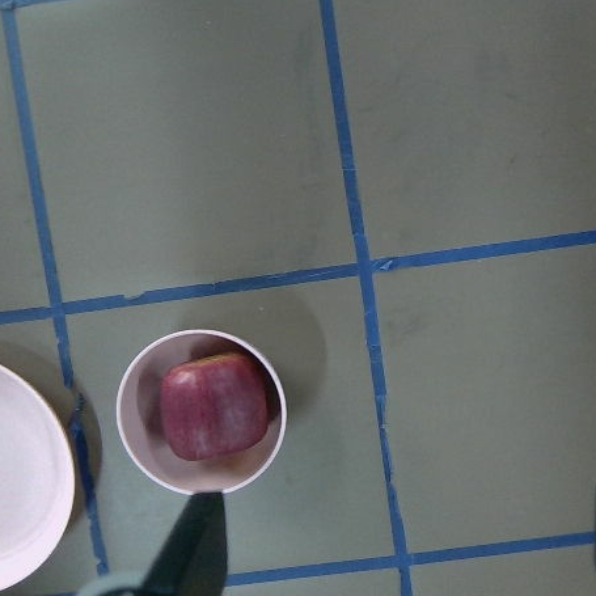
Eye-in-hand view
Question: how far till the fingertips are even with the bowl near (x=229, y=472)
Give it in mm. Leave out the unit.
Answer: 271

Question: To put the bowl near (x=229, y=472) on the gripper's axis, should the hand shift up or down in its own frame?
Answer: down

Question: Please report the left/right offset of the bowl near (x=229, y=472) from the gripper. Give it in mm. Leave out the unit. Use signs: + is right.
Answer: -110

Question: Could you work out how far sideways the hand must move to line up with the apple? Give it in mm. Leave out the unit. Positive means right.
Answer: -114

